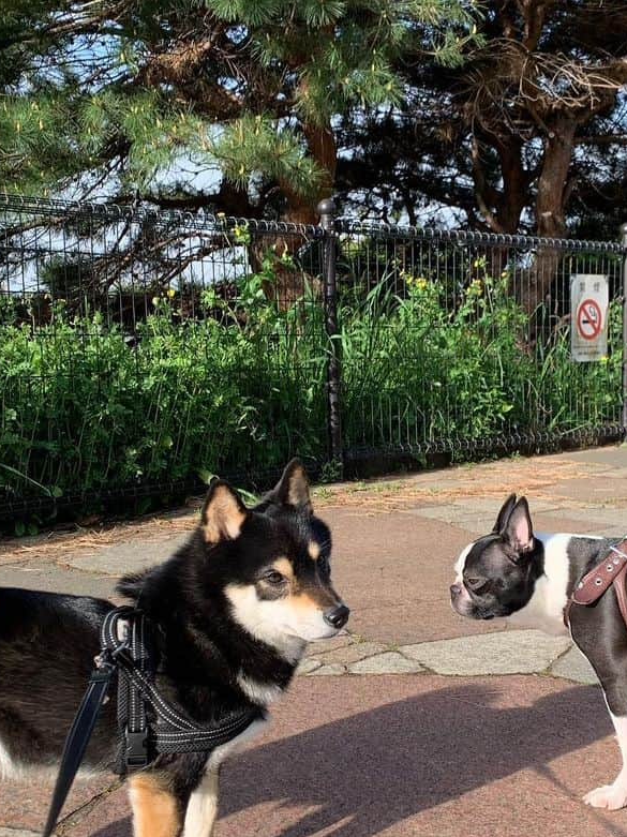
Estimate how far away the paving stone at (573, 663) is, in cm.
409.0
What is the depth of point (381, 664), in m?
4.145
